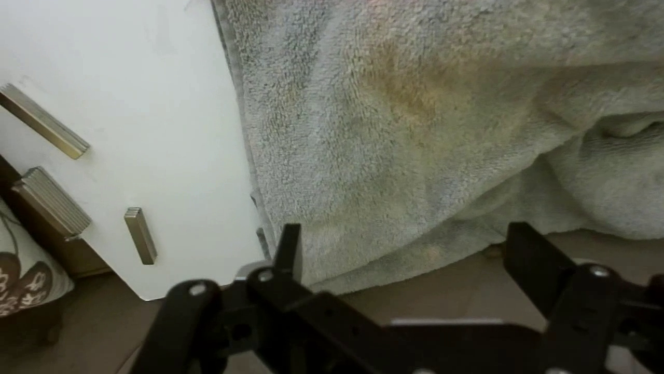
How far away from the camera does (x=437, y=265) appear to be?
0.344 m

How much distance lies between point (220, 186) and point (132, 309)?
0.200 metres

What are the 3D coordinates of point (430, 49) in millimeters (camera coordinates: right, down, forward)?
(46, -67, 182)

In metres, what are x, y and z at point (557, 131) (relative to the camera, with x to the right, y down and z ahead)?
(0.141, -0.036, 0.240)

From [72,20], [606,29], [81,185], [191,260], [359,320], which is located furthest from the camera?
[191,260]

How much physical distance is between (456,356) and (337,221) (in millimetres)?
172

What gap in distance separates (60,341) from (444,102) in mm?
454

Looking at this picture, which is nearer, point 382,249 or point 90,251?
point 382,249

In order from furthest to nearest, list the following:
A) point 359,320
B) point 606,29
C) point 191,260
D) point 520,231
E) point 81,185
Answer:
point 191,260
point 81,185
point 606,29
point 520,231
point 359,320

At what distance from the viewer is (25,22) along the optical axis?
23.1 cm

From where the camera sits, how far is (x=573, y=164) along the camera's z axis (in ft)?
0.893

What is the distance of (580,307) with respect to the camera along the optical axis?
9.2 cm

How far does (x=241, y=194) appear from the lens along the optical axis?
0.305 m

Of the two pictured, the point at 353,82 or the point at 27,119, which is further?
the point at 27,119

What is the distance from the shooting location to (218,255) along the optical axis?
34.3 cm

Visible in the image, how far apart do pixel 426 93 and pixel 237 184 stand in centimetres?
16.3

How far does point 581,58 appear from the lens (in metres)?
0.186

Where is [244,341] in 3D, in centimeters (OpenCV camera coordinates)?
(-2.7, 4.6, 11.5)

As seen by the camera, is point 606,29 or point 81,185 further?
point 81,185

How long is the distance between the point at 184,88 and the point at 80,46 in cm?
6.5

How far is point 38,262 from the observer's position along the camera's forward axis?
31.6 cm

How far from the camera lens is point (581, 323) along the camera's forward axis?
0.086m

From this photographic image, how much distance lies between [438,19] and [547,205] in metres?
0.222
